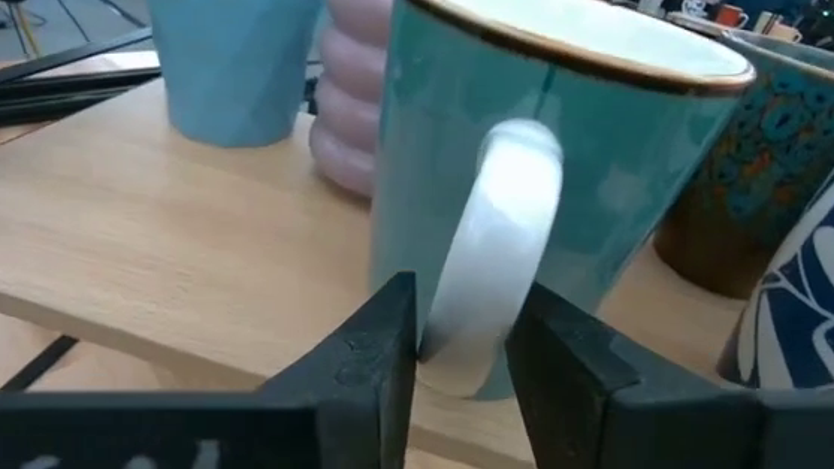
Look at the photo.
Operator: In an unmirrored copy of the camera image, which side of the blue mug at (815, 339) would the white handle at (502, 232) appear on: right or left?
Robot: left
Operator: In a depth map where nearer surfaces are rendered brighter, which of the blue mug at (815, 339) or the white handle at (502, 232) would appear brighter?
Robot: the white handle
Operator: In the horizontal range covered by the blue mug at (815, 339) and the white handle at (502, 232), is the white handle at (502, 232) at the left or right end?
Robot: left
Operator: Which of the blue mug at (815, 339) or the white handle at (502, 232) would a wiper moving downward from the image's top border reach sooner?
Robot: the white handle
